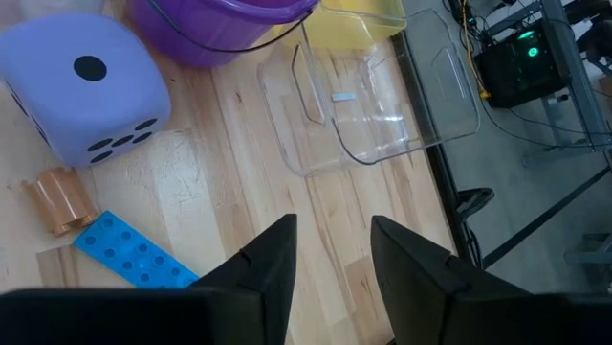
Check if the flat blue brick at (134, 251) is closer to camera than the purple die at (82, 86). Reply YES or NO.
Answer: NO
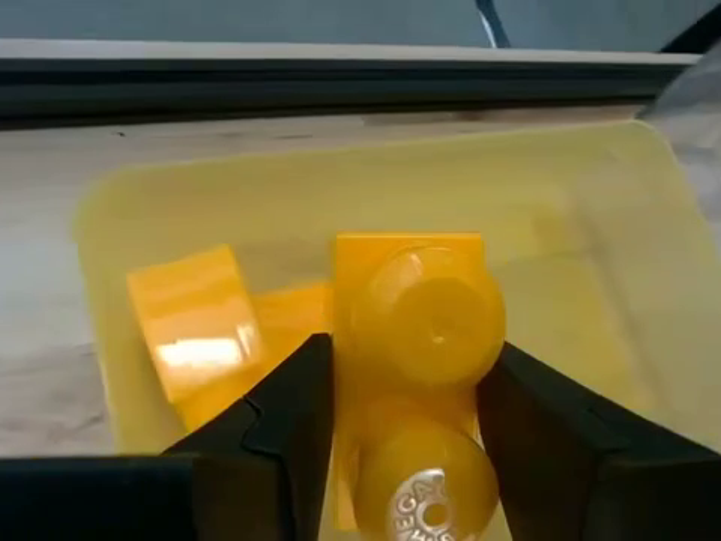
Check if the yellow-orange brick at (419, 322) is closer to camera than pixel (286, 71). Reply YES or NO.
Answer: YES
